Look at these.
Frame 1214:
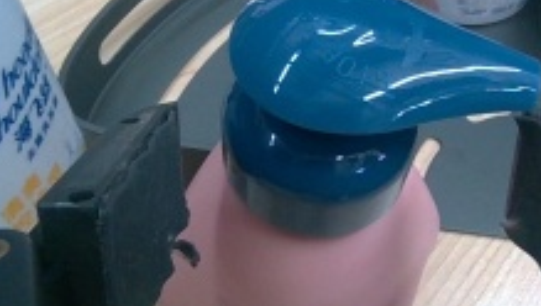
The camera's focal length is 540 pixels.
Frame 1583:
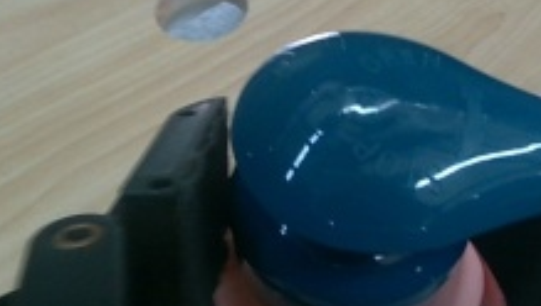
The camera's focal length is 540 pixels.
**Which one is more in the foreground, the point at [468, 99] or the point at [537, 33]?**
That's the point at [468, 99].

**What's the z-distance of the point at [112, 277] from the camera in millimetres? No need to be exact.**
63 millimeters or so.

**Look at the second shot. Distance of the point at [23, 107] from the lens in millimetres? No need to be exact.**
That's 259 millimeters.

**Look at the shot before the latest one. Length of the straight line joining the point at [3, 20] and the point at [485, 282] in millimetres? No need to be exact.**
About 192 millimeters.

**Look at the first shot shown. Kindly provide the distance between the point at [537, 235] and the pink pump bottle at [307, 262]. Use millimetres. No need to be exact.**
45 millimeters or so.

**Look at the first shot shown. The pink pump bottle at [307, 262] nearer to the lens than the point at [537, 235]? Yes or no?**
no

